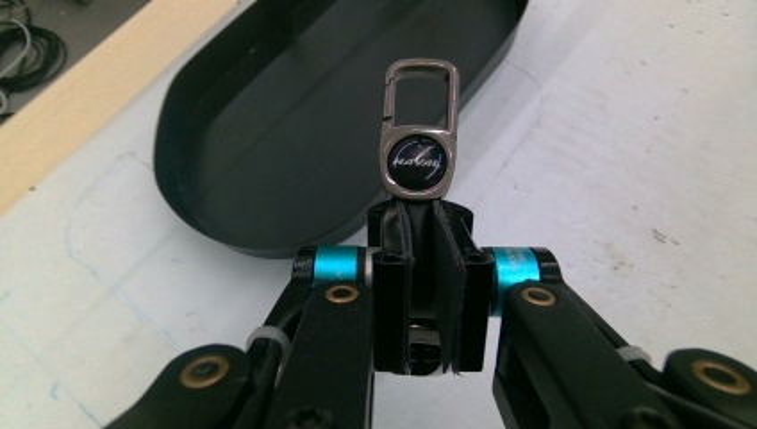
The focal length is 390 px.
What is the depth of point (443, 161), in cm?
9.1
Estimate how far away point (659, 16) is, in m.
0.29
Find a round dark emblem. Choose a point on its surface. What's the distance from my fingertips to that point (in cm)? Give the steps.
Where the fingertips would meet: pixel (411, 240), depth ~ 11.4 cm
Round dark emblem: pixel (416, 167), depth ~ 9.1 cm
Forward = object depth - fingertip depth = 9.1 - 11.4 = -2.3 cm
Right of the fingertips ~ -0.1 cm
Down from the fingertips ~ -1.9 cm
Straight-line distance = sqrt(forward**2 + right**2 + down**2) = sqrt((-2.3)**2 + (-0.1)**2 + (-1.9)**2) = 3.0 cm
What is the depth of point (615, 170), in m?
0.25
